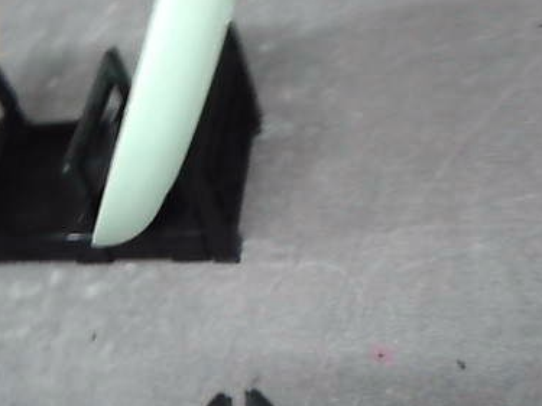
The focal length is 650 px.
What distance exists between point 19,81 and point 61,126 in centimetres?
10.9

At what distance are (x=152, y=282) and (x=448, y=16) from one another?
27.5 centimetres

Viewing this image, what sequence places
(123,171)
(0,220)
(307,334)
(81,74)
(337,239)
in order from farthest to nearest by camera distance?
(81,74)
(0,220)
(337,239)
(307,334)
(123,171)

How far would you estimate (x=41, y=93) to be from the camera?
1.689ft

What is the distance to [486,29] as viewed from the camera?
452 mm

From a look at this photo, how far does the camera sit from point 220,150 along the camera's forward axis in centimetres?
35.7

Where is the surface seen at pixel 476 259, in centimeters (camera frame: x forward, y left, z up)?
(33.8, -10.4, -2.9)

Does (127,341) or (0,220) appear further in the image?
(0,220)

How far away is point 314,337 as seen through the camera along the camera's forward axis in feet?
1.072

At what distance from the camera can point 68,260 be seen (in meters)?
0.392

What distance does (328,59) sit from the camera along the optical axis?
1.532ft

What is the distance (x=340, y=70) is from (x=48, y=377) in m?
0.274

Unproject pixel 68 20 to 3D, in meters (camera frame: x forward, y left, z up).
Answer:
(0.576, 0.176, 0.157)

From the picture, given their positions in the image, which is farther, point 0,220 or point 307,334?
point 0,220

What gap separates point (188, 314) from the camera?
1.150ft

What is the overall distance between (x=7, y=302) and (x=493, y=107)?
1.025 feet

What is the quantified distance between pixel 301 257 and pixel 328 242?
0.058ft

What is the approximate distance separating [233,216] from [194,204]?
0.146 feet

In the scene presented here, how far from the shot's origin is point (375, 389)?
11.93 inches

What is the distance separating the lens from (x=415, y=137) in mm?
402

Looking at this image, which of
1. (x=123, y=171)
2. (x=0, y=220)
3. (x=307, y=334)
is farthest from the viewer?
(x=0, y=220)

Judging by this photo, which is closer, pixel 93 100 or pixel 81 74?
pixel 93 100

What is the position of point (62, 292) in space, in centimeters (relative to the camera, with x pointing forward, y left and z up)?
(37.8, 12.3, -5.3)
